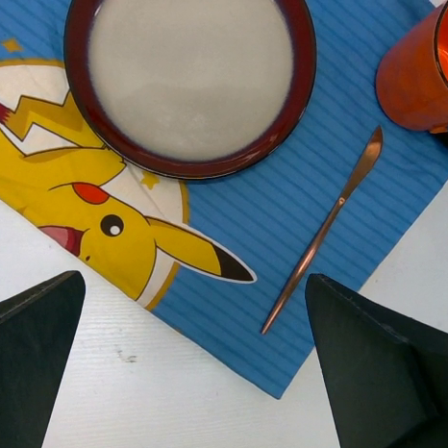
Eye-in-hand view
Which image half, right or left, should the arm drop a lid in so it shares a side with the orange cup?
[A] left
[B] right
Answer: [B]
After a horizontal flip of this photo, the gripper would be on which side of the orange cup: right or left?
[A] left
[B] right
Answer: [B]
